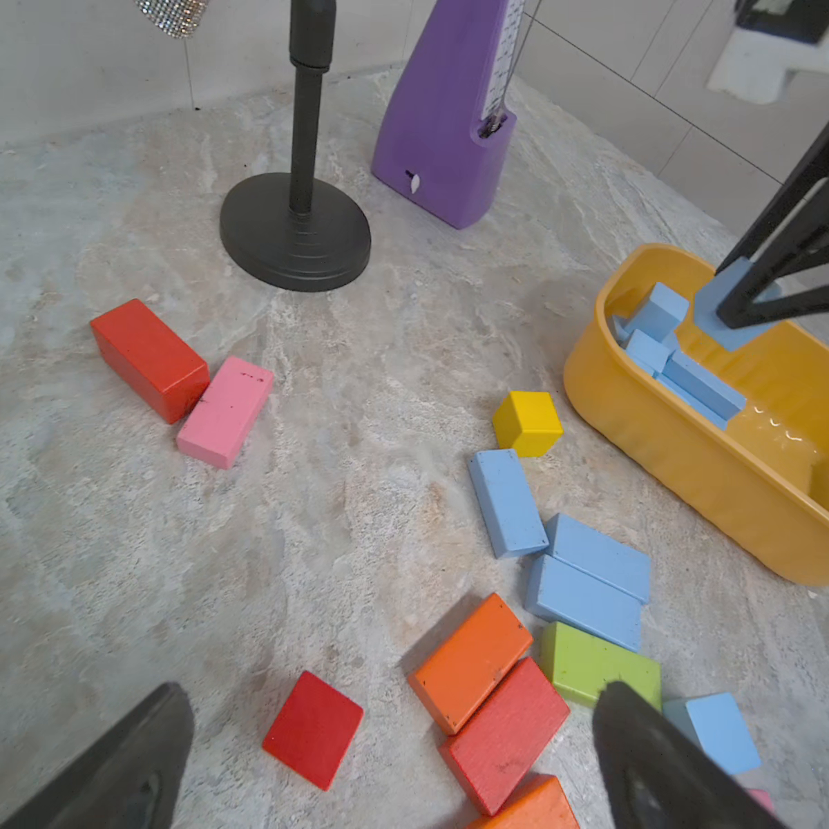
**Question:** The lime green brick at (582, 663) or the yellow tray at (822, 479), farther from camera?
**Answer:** I think the yellow tray.

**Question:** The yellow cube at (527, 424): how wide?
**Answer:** About 4.1 centimeters, judging by the image.

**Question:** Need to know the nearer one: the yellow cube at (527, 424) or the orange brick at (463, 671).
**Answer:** That would be the orange brick.

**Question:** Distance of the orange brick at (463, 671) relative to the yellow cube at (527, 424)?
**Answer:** Around 13.2 centimeters.

